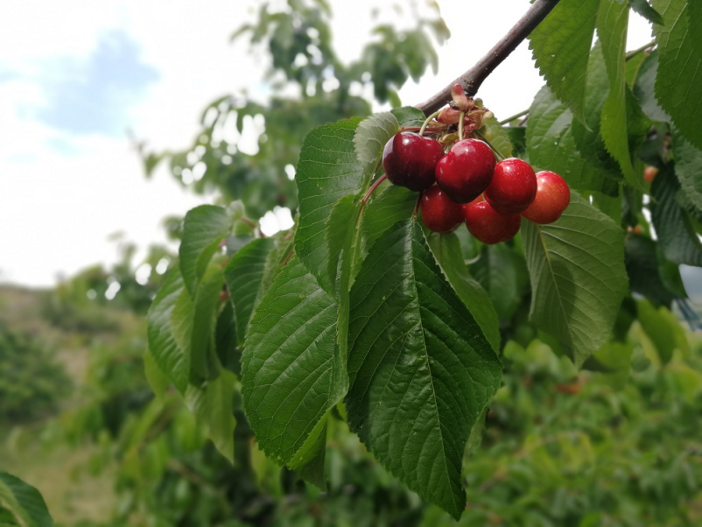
measured depth of the green leaf at x=417, y=366	24.4 cm
Distance (the cherry cluster at x=473, y=186, the red cherry at x=466, y=170)	0.6 cm
viewer distance to the cherry cluster at x=473, y=186	24.3 cm
